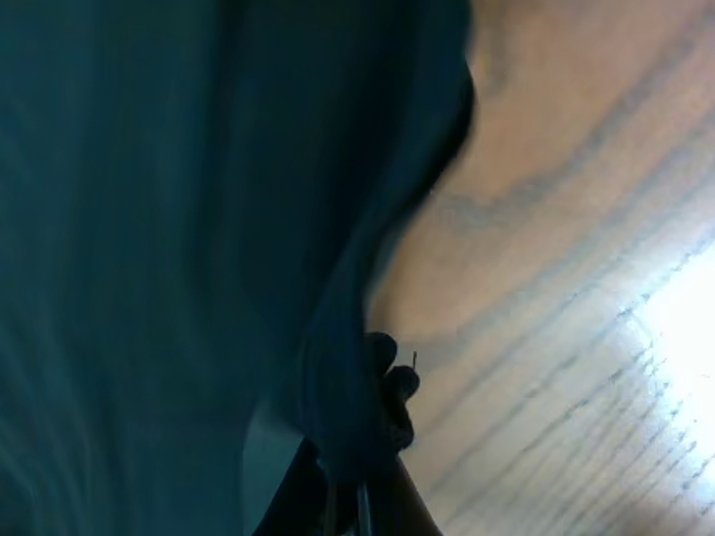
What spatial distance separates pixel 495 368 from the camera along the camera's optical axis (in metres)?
0.232

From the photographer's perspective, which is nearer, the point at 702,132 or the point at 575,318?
the point at 702,132

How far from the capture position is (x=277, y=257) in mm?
247

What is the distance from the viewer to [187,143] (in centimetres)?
24.8

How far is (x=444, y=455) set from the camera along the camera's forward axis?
0.843ft

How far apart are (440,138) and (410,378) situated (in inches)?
4.39

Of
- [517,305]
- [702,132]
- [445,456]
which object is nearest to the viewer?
[702,132]

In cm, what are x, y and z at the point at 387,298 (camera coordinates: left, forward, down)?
(-1.3, 24.4, 1.4)

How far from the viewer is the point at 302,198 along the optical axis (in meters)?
0.233

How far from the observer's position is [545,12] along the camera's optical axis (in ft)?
0.604

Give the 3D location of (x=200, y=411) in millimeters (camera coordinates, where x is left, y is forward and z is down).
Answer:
(86, 294, 79)

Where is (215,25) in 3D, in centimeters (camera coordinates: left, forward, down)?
(5.9, 22.5, -10.2)

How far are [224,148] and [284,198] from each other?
0.119 feet

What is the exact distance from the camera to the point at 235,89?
230 millimetres

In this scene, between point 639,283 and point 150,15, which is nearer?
point 639,283

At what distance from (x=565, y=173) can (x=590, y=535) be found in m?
0.159

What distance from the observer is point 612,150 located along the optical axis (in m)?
0.189

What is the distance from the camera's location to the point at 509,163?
0.204 meters

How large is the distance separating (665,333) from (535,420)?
0.210 ft

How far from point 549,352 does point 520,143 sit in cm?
8.4

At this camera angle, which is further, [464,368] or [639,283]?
[464,368]

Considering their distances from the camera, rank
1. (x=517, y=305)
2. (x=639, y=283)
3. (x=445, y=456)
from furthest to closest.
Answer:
(x=445, y=456)
(x=517, y=305)
(x=639, y=283)

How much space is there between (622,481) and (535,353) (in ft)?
0.212
